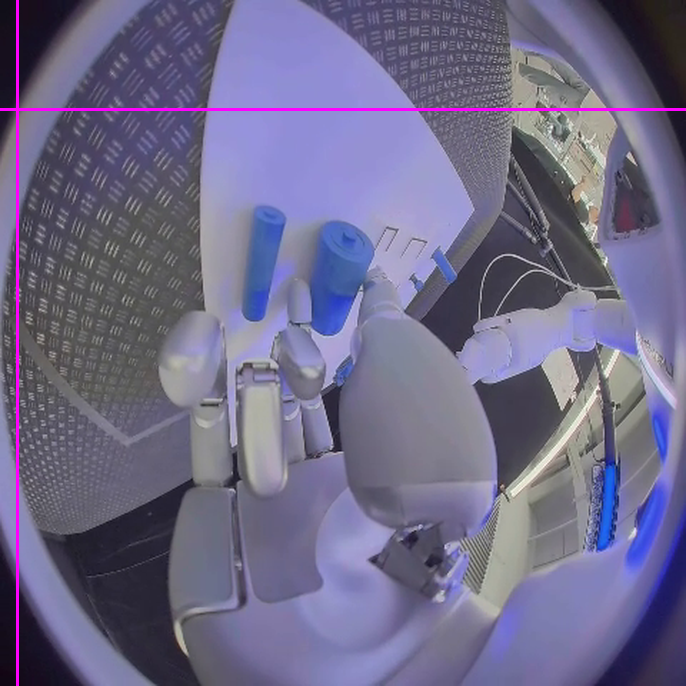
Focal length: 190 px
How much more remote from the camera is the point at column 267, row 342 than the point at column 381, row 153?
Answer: Depth difference is 5.8 cm.
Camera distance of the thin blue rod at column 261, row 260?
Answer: Its depth is about 7.7 cm.
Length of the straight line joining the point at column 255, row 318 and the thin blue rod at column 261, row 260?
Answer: About 2.9 cm.
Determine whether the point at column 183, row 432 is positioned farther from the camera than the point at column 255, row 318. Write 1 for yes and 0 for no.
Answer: 1
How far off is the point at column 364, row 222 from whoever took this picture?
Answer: 12.3 cm.
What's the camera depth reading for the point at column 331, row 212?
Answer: 10.1 cm from the camera.
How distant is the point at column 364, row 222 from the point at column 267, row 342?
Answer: Around 10.2 cm, point to point.
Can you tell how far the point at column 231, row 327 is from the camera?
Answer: Estimated at 11.1 cm.
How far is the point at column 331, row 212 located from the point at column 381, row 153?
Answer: roughly 4.2 cm
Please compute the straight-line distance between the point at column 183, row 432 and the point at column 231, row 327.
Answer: ~14.5 cm
